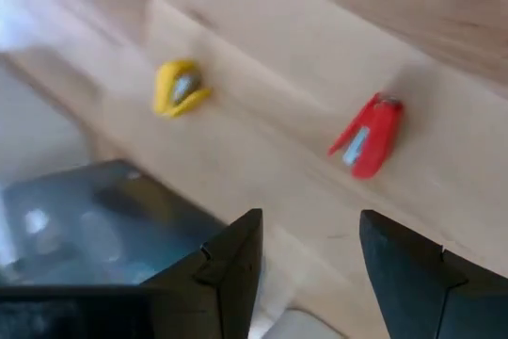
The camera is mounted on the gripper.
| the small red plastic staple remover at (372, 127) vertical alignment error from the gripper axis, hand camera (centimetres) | up by 2.7 |
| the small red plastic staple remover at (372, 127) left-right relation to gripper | right |
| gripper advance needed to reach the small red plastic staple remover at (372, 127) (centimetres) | 4.1 |
